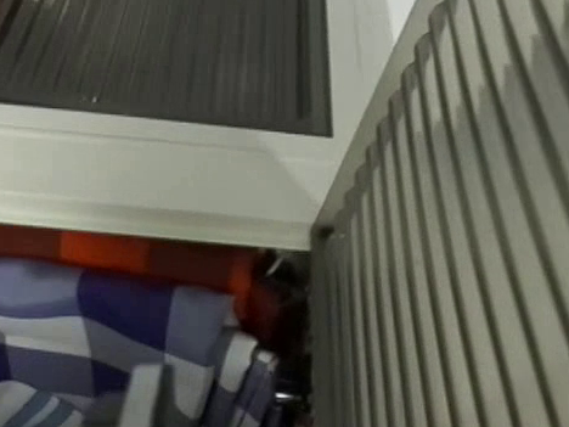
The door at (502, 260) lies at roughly 8.2 in from the camera.
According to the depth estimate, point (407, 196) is 10.9 in from the camera.
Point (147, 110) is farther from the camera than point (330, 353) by 3.7 in.
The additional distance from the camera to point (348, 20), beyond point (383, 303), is 8.3 in.
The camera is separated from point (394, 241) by 11.1 in.
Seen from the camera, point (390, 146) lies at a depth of 11.8 in.
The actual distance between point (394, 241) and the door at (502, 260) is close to 3.0 in.
